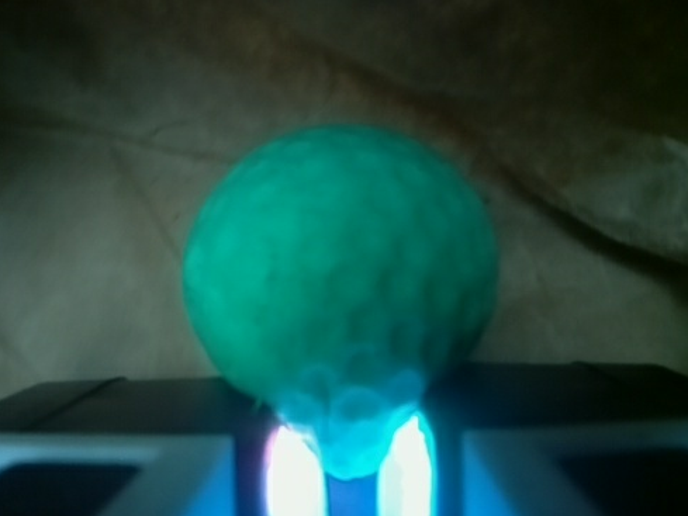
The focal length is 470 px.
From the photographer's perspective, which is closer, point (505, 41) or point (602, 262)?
point (505, 41)

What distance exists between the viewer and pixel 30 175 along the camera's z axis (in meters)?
0.08

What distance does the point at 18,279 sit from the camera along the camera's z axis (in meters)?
0.07

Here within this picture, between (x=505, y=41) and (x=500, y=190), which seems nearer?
(x=505, y=41)

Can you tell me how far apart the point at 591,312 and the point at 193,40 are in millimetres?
80

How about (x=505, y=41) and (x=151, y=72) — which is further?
(x=151, y=72)

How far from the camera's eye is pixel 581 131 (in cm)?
6.5

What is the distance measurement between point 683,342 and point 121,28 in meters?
0.11

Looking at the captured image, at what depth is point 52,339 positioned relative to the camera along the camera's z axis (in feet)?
0.23

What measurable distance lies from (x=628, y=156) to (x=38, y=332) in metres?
0.09

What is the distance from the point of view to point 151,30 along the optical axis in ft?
0.24

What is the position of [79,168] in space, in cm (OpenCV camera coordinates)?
(-4.7, -1.6, 7.8)

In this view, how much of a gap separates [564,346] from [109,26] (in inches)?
3.57

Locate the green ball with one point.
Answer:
[339, 286]

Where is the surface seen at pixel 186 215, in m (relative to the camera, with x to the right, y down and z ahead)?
(-0.027, -0.007, 0.079)

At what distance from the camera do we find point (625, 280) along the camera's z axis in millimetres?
77

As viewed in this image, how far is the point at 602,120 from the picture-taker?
0.207ft

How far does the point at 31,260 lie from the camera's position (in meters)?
0.07
